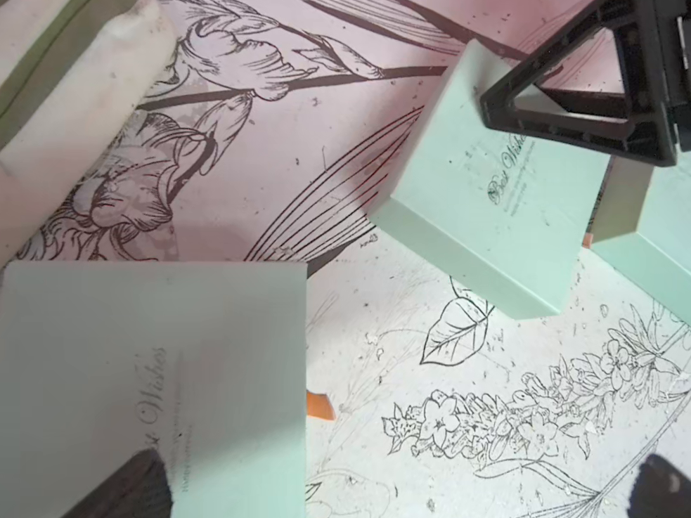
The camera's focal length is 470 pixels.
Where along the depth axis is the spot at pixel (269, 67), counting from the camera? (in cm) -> It's roughly 22.5 cm from the lens.
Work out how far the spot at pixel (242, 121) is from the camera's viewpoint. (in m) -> Estimated at 0.217 m.
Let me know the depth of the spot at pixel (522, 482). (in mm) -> 221 mm from the camera.
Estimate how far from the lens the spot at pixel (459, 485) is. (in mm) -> It's roughly 214 mm from the lens.
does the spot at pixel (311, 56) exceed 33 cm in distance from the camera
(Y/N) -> N.
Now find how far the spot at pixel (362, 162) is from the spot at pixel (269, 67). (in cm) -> Just about 6.1 cm.
